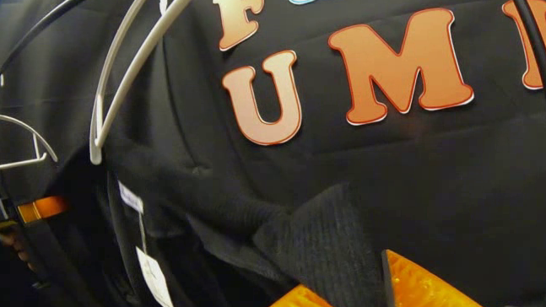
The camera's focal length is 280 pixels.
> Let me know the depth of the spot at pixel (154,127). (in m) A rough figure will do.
Depth: 1.01 m.
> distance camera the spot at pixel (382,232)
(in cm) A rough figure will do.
81 cm from the camera.
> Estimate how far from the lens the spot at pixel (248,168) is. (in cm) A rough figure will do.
Looks like 104 cm.
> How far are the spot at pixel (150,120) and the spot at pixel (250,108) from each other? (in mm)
My estimate is 430 mm.
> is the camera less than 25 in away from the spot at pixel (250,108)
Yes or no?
No
